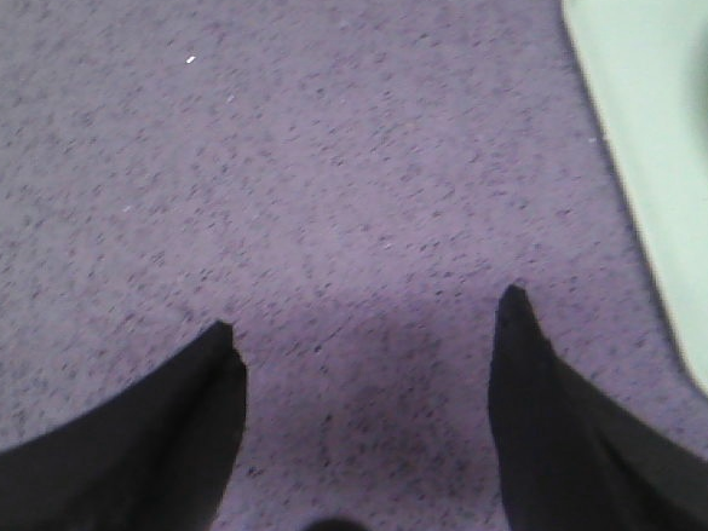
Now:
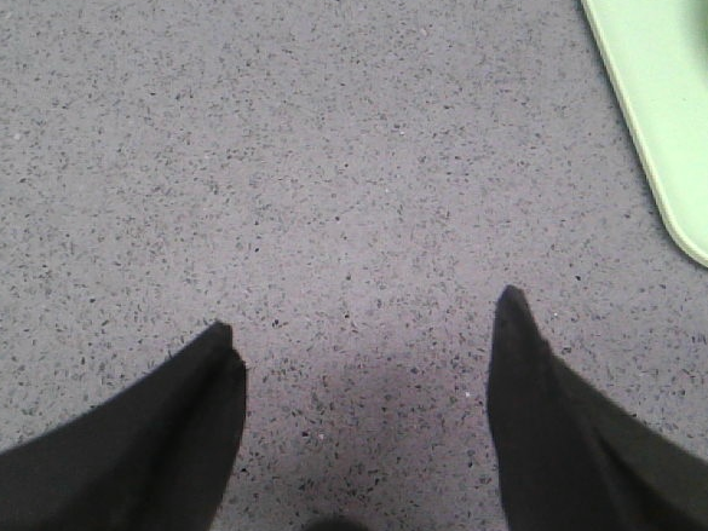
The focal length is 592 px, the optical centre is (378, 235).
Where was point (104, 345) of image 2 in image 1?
hidden
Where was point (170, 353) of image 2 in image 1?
hidden
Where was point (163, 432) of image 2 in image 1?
on the gripper
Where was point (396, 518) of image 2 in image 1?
out of view
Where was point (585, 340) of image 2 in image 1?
hidden
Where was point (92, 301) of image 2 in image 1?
hidden
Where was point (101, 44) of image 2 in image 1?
[74, 150]
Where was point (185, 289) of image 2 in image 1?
hidden
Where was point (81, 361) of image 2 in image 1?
hidden
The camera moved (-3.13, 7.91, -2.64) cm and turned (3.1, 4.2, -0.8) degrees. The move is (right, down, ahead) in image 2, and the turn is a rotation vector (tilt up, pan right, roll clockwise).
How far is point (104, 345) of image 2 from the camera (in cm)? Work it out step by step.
Match in image 1: hidden, so can't triangulate
Estimated depth ~ 27.0 cm
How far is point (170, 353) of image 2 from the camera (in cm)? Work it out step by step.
Match in image 1: hidden, so can't triangulate
Estimated depth ~ 27.0 cm
